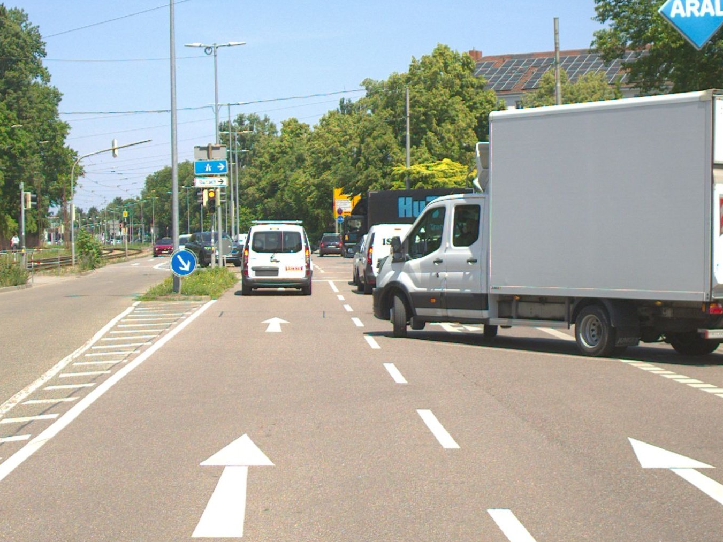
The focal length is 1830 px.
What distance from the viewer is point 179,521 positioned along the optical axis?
32.6ft

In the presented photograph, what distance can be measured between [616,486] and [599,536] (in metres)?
1.97

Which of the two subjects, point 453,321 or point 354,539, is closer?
point 354,539

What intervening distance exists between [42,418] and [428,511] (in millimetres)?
5971

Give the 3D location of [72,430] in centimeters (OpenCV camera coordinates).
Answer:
(-230, 126, 1454)

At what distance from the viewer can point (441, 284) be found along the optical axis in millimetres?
27257

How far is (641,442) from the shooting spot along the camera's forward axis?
14074mm

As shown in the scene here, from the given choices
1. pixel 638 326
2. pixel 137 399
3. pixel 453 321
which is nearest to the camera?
pixel 137 399

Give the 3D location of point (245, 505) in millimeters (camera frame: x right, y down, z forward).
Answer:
(-665, 1341, 10535)

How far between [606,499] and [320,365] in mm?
11138

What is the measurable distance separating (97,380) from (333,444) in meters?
5.99

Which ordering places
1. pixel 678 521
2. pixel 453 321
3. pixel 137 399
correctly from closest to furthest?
1. pixel 678 521
2. pixel 137 399
3. pixel 453 321

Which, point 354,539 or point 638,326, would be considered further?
point 638,326

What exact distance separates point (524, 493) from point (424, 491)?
2.00 feet

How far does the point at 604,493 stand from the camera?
36.9 feet

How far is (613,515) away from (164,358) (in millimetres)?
12906

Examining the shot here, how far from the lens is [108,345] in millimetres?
25209

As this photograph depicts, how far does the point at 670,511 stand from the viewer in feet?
35.1

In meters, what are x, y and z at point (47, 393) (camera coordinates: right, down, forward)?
(-3.04, 1.18, 17.68)

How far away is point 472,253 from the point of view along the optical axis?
26.6 metres

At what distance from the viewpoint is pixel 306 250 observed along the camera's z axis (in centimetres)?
4523

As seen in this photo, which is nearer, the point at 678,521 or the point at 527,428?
the point at 678,521

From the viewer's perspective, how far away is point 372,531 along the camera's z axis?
9.60m
